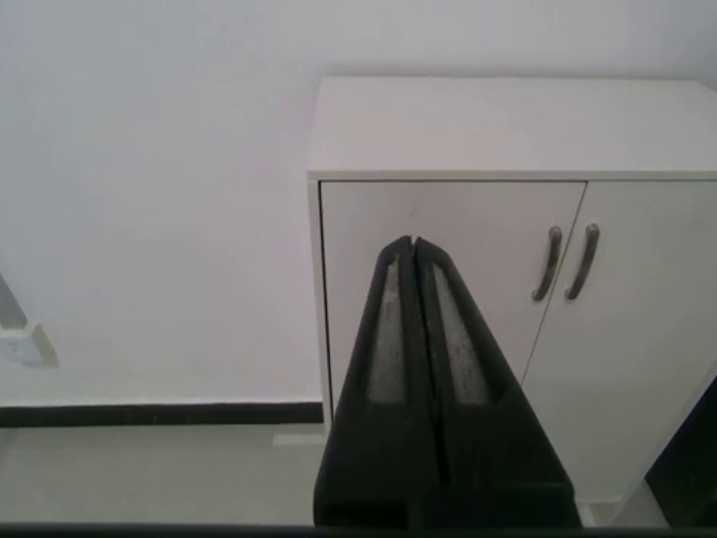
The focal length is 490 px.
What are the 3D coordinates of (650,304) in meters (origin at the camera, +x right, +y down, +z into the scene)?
(0.307, 0.037, 0.504)

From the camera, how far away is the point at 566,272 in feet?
1.564

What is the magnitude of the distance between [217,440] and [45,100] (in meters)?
0.682

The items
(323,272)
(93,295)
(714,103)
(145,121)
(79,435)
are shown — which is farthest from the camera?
(79,435)

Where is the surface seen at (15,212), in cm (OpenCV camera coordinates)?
(-49.3, -8.0, 71.9)

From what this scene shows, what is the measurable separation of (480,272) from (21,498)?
3.190ft

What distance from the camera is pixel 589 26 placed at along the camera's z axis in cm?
58.4

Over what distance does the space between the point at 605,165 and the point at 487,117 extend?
0.425 ft

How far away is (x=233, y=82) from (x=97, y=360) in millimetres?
595

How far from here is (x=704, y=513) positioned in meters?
0.783

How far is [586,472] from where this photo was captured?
72.6 centimetres

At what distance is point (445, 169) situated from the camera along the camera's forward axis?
40.0 cm

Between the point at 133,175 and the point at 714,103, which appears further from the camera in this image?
the point at 133,175

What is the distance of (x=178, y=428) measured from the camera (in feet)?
3.358

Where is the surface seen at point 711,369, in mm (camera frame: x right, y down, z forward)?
(425, 121, 573)

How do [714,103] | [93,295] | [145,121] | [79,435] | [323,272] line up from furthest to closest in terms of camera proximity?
[79,435] > [93,295] > [145,121] > [714,103] > [323,272]

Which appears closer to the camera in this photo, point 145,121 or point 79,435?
point 145,121

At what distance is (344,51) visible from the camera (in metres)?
0.596

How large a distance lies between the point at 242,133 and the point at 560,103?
0.392m

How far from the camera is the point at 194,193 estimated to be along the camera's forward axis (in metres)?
0.706

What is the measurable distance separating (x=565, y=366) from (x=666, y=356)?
4.65 inches

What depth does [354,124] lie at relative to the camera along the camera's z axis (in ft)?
1.540

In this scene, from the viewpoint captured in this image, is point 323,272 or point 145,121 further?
point 145,121
